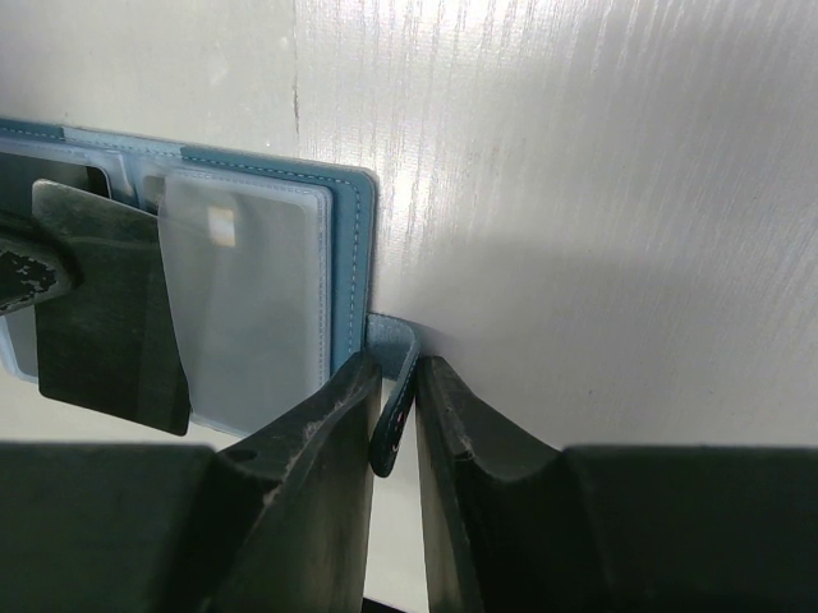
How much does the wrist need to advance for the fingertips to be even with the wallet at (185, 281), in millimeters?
About 21mm
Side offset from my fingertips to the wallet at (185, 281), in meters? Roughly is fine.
0.06m left
